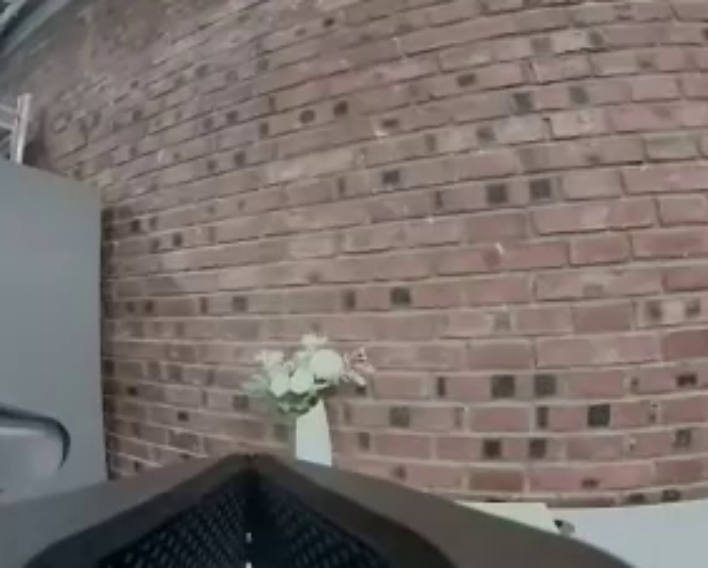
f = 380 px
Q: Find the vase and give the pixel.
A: (x=312, y=415)
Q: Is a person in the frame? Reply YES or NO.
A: NO
